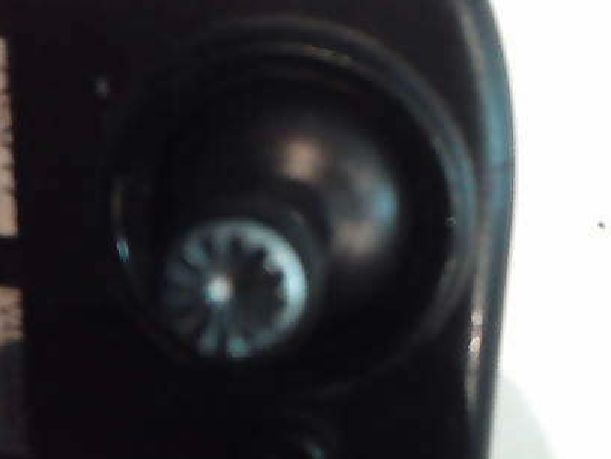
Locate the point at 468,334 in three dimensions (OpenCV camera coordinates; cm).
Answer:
(1.6, 1.0, 6.4)

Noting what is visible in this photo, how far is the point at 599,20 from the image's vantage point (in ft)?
0.289

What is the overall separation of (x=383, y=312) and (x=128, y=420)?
0.026m

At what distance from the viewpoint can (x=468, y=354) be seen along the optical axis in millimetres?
65

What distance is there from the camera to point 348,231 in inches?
2.41

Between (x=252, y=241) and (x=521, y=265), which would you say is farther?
(x=521, y=265)

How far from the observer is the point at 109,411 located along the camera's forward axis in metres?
0.069

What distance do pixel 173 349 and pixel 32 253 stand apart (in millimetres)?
16

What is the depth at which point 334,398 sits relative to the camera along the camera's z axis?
0.066 metres

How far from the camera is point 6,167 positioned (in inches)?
2.76

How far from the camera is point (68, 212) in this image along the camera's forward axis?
0.217 feet

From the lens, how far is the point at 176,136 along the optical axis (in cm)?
6.4

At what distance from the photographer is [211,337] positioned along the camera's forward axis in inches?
2.43

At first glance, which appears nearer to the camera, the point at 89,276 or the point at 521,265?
the point at 89,276

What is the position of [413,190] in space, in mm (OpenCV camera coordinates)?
(10, -4, 61)

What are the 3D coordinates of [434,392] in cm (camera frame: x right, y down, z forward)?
(1.2, 1.6, 6.6)

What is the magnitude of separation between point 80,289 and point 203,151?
17 mm

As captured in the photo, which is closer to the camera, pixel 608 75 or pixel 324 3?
pixel 324 3

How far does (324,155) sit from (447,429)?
29 millimetres

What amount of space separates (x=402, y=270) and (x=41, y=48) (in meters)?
0.039
